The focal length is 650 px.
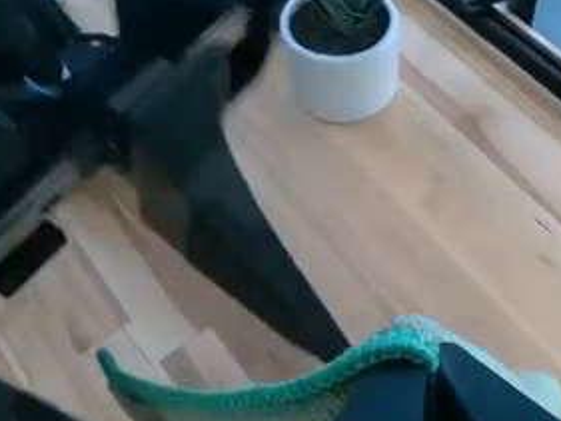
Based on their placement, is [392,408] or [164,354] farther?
[164,354]

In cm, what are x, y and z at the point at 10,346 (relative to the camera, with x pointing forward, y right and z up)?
(50.9, -19.8, -10.2)

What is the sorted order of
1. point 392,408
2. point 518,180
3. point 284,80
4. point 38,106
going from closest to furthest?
point 392,408 → point 38,106 → point 518,180 → point 284,80

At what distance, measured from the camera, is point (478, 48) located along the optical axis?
61.7 centimetres

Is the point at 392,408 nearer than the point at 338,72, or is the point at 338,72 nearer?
the point at 392,408

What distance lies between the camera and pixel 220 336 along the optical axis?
0.488 metres

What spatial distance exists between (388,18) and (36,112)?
44.1cm

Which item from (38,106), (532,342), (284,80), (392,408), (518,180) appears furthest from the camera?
(284,80)

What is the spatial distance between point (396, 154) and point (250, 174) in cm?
12.6

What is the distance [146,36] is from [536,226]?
0.417 metres

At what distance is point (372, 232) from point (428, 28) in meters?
0.240

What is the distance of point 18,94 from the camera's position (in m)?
0.155

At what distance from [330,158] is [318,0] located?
0.128 m

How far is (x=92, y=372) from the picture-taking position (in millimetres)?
487

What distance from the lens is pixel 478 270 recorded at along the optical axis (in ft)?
1.607

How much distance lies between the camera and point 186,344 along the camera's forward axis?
0.489 m

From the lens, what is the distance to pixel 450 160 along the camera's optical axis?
55.0 centimetres

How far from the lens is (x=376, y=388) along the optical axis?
85mm

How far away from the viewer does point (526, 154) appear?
0.544 meters

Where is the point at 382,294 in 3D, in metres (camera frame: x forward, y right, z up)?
(0.490, 0.079, -0.064)

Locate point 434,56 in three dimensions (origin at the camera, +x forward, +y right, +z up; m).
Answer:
(0.619, 0.148, 0.146)

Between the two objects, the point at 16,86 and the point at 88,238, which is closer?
the point at 16,86
